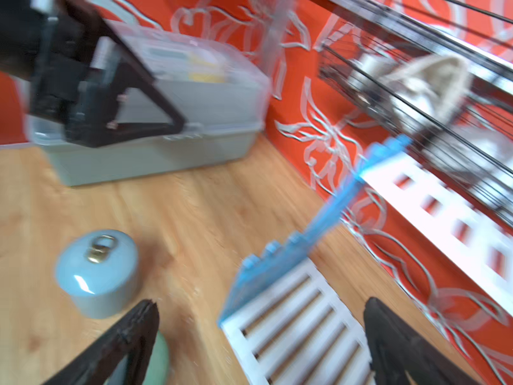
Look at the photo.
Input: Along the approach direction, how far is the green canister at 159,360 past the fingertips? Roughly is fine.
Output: 6 cm.
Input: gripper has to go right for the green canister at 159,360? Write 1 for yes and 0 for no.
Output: 0
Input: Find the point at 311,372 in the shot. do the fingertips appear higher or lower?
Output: Higher.
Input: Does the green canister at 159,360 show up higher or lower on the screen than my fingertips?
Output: Lower.
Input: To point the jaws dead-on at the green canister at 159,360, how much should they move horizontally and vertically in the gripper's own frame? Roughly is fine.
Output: Left by 10 cm, then down by 16 cm.
